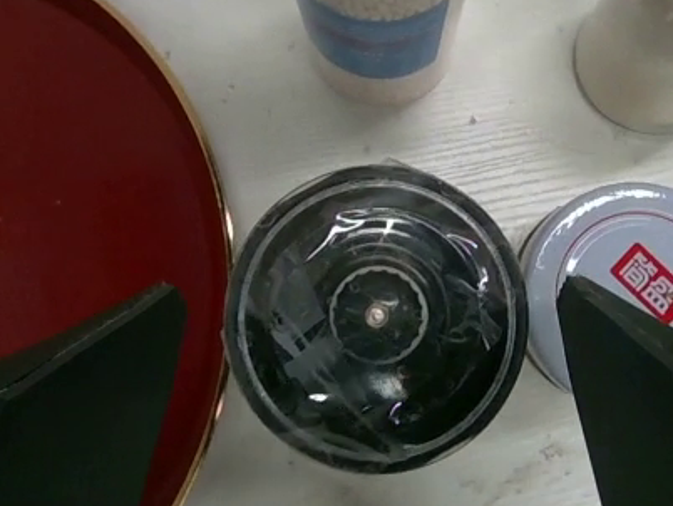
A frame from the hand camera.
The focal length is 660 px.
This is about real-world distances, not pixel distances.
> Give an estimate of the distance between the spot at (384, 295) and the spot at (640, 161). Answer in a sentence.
A straight line from the spot at (384, 295) to the spot at (640, 161) would be 0.178 m long.
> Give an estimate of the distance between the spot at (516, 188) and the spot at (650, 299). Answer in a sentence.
A straight line from the spot at (516, 188) to the spot at (650, 299) would be 0.106 m long.
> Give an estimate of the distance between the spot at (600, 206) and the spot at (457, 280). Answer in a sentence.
A straight line from the spot at (600, 206) to the spot at (457, 280) would be 0.062 m long.
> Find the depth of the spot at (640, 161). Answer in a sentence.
From where the picture was taken, the spot at (640, 161) is about 0.261 m away.
